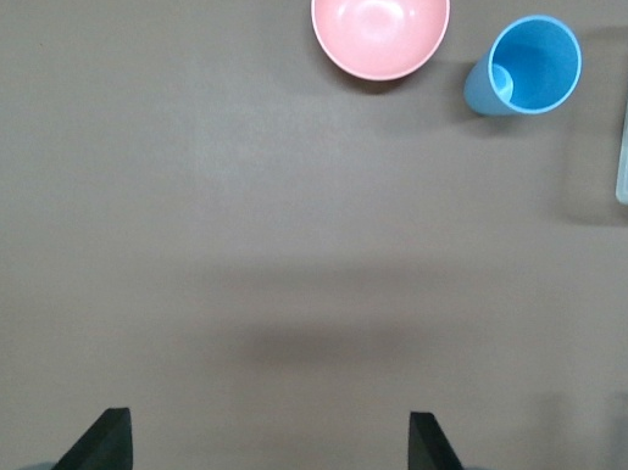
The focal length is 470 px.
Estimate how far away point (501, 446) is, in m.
0.574
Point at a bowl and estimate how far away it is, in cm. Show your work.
Location: (379, 7)
Edge pixels: (312, 18), (448, 18)
Size in the image = 448 - 312 = 136 px
Real size ≈ 13.3 cm
Distance from the camera = focal length × real size / size in the image = 470 × 13.3 / 136 = 46.0 cm
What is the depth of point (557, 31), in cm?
41.6
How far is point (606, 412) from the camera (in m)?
0.568
